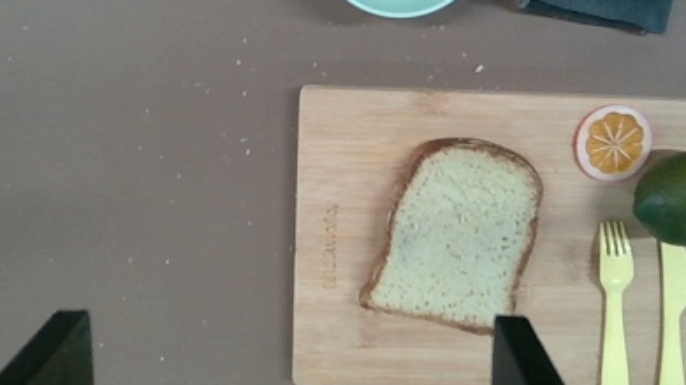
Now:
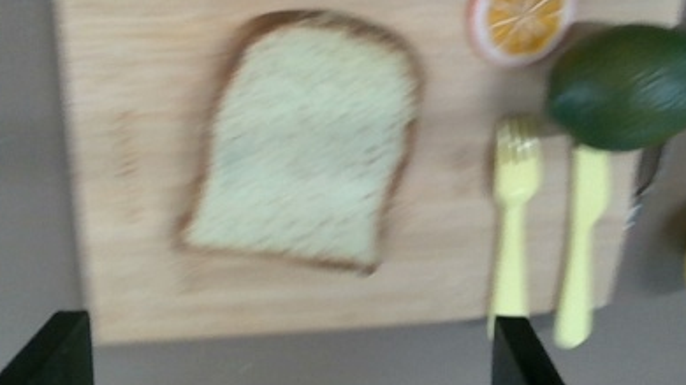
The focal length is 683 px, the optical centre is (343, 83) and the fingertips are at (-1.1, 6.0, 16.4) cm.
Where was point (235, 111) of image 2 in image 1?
[411, 205]
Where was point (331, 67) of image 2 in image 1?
[478, 177]
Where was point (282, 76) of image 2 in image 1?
[444, 182]
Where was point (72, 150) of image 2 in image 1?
[295, 231]
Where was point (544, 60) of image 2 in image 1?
[631, 177]
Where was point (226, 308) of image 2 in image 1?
[392, 363]
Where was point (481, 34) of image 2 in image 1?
[583, 157]
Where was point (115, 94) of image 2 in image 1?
[328, 192]
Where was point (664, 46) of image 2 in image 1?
out of view
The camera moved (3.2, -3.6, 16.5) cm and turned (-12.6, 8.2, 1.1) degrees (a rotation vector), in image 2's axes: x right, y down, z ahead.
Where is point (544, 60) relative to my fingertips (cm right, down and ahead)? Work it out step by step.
Same point in image 1: (631, 177)
Lens distortion: small
Corrected for the turn = (631, 177) rotated by (12.6, -8.2, -1.1) degrees = (521, 21)
Disparity in y = 21 − 60 = -39 px
Pixels from centre = 21 − 83 = -62 px
Depth = (focal length × move down − pixels from centre × move ahead) / disparity = (683 × (-3.6) − (-62) × 16.5) / (-39) = (-2458.8 − (-1023)) / (-39) = -1435.8 / (-39) = 36.8 cm
Right of the camera = (x − centre x) × depth / focal length = (544 − 343) × 36.8 / 683 = 10.8 cm
Down from the camera = (y − centre y) × depth / focal length = (60 − 83) × 36.8 / 683 = -1.2 cm
Offset = (right, down, depth) − fingertips = (10.8, -1.2, 36.8) − (-1.1, 6.0, 16.4) = (11.9, -7.2, 20.4) cm
Between the fingers? no
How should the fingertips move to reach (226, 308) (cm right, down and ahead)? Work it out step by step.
Same point in image 1: (392, 363)
Lens distortion: small
Corrected for the turn = (392, 363) rotated by (12.6, -8.2, -1.1) degrees = (297, 199)
Disparity in y = 199 − 308 = -109 px
Pixels from centre = 199 − 83 = 116 px
Depth = (focal length × move down − pixels from centre × move ahead) / disparity = (683 × (-3.6) − 116 × 16.5) / (-109) = (-2458.8 − 1914) / (-109) = -4372.8 / (-109) = 40.1 cm
Right of the camera ≈ -7.0 cm
Down from the camera ≈ 13.3 cm
Offset = (right, down, depth) − fingertips = (-7.0, 13.3, 40.1) − (-1.1, 6.0, 16.4) = (-5.9, 7.3, 23.7) cm
Between the fingers? no
